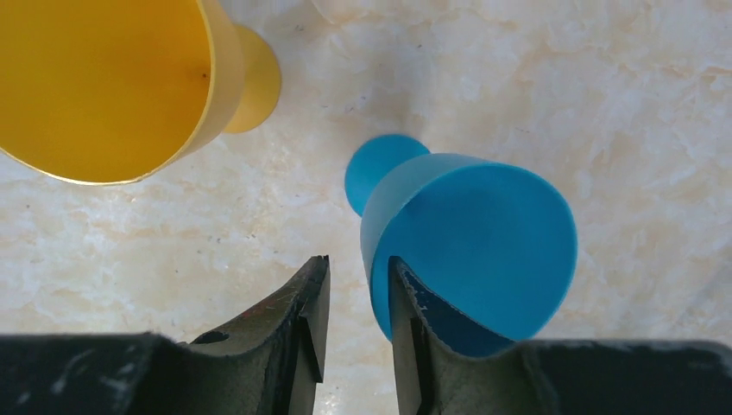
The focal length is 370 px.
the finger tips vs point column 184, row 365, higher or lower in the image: higher
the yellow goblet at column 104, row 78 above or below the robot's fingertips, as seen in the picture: above
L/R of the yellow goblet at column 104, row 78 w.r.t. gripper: left
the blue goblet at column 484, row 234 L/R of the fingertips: right
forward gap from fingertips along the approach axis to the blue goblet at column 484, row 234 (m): 0.037
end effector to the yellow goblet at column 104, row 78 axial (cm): 6.6
